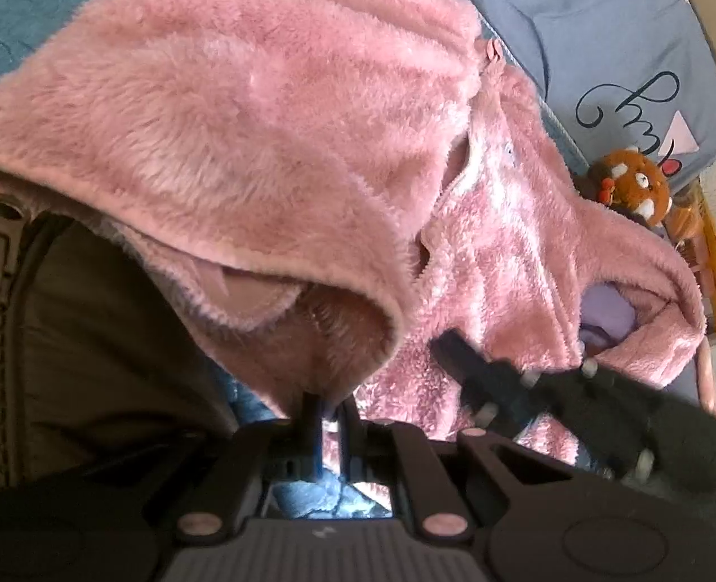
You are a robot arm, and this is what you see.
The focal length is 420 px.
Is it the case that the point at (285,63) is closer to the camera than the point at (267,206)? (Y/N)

N.

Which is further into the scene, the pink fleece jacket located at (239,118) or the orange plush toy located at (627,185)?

orange plush toy

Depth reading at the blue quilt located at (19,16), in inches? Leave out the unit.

4.5

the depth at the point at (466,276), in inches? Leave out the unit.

9.6

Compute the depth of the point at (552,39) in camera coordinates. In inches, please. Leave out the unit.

22.2

